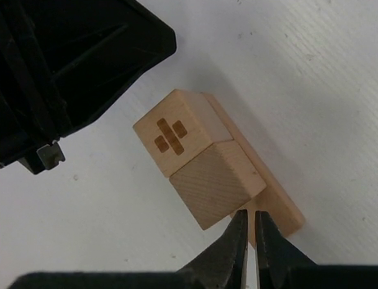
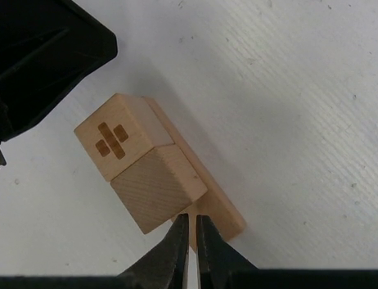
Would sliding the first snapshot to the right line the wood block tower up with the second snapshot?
no
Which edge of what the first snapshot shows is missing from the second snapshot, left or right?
left
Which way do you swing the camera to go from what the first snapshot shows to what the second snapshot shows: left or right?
right
